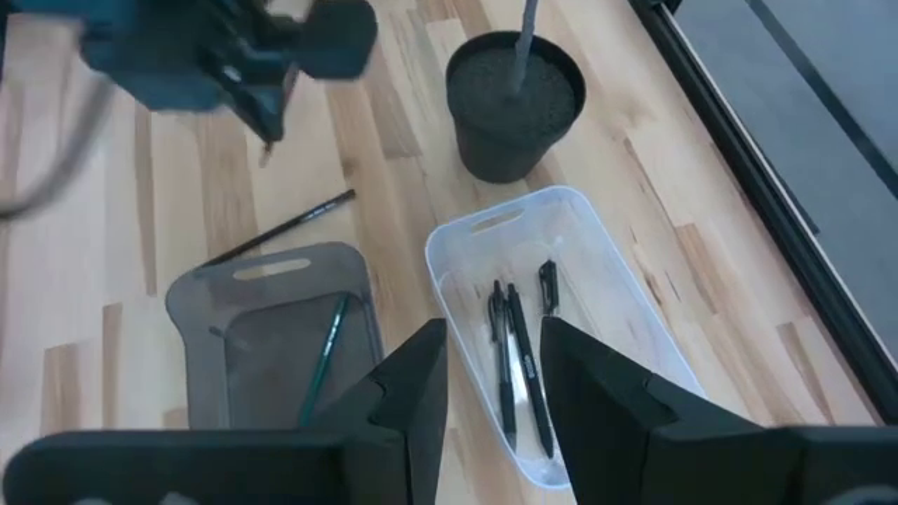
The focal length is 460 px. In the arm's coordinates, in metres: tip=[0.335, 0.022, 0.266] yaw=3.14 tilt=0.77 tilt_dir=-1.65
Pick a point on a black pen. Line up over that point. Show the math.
Black pen: at (531, 376)
Where the gripper would land: (438, 417)
Gap right in the picture: about 0.075 m
Gap up in the picture: about 0.032 m
Picture right, in the arm's axes = (cos(yaw), sin(yaw)) = (cos(3.14), sin(3.14)) = (-1.000, 0.002)
Picture up, in the arm's axes = (-sin(yaw), cos(yaw)) = (-0.002, -1.000)
Move = gap right * picture right + gap up * picture up = 0.075 * (-1.000, 0.002) + 0.032 * (-0.002, -1.000) = (-0.075, -0.032) m
Target = tip + move = (0.335, 0.022) + (-0.075, -0.032) = (0.260, -0.010) m
Distance to move = sqrt((-0.075)^2 + (-0.032)^2) = 0.082 m
Lined up before moving (within 0.02 m)? 0.082 >= 0.02, so no
